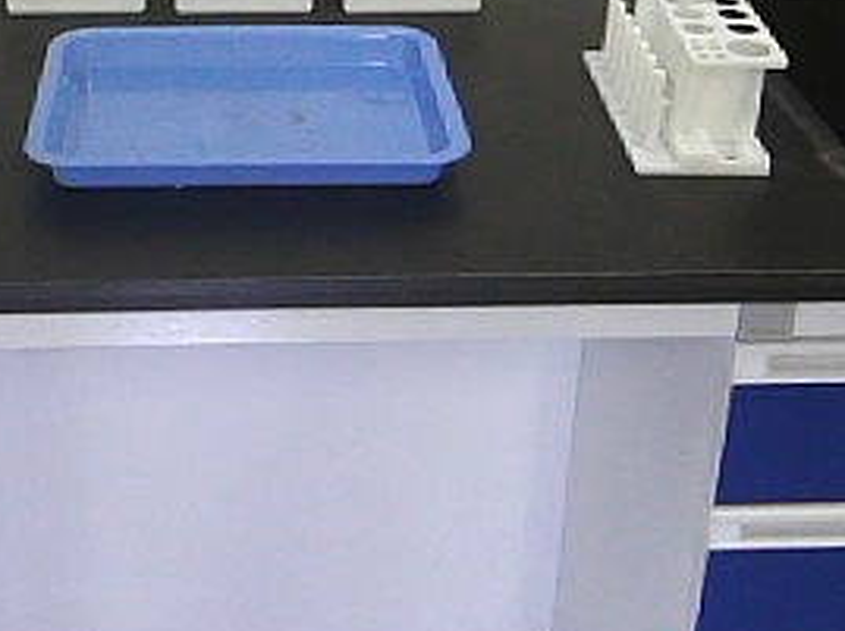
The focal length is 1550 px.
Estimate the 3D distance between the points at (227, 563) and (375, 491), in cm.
17.4
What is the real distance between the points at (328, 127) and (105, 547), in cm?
58.6
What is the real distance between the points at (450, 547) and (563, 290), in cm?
64.2
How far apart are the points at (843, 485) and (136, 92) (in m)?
0.628
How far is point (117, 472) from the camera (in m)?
1.539
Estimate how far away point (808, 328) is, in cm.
109.0
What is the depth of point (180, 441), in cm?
152.6
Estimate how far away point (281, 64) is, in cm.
133.9
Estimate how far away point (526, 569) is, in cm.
162.0
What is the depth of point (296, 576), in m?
1.606
